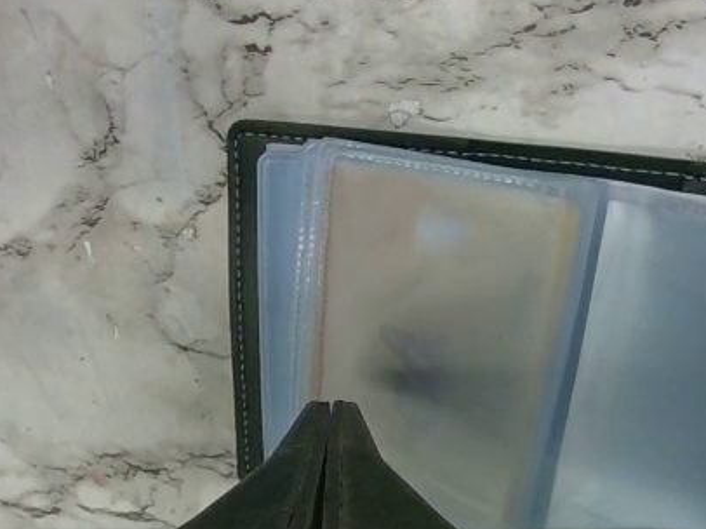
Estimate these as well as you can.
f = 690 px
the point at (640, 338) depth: 0.14 m
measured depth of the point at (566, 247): 0.14 m
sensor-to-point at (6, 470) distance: 0.25 m
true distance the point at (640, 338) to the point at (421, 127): 0.07 m
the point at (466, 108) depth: 0.15 m
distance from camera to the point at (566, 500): 0.16 m
